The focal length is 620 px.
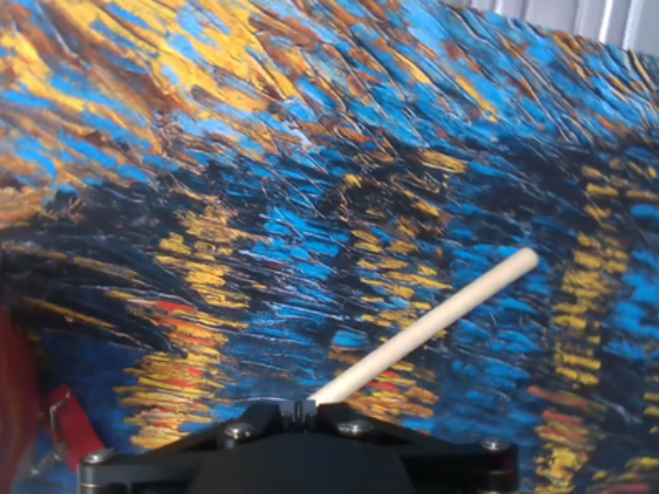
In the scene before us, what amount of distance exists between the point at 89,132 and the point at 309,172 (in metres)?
0.140

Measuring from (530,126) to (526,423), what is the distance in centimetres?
20.9

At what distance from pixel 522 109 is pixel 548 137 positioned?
0.028m

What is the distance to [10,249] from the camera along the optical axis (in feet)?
1.236

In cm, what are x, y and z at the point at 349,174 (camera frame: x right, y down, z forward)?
(1.3, -4.8, 41.2)

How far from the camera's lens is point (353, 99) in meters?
0.409

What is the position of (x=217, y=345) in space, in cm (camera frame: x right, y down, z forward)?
(-7.3, 6.4, 40.5)

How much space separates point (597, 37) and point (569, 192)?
0.109 metres

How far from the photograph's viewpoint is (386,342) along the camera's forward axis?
0.424 m

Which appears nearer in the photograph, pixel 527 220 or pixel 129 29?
pixel 129 29

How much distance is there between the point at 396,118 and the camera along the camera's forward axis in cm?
41.6

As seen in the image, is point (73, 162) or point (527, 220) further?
point (527, 220)

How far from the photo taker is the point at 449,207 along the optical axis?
1.401 ft

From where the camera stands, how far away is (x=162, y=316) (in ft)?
1.303

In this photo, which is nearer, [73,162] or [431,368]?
[73,162]

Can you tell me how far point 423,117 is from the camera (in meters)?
0.419

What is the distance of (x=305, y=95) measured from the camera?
15.86 inches

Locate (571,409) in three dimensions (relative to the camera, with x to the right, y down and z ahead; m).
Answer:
(0.174, 0.117, 0.455)

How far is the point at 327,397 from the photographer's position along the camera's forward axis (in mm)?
412

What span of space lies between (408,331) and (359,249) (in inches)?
2.58

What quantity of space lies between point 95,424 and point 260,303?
0.424 ft
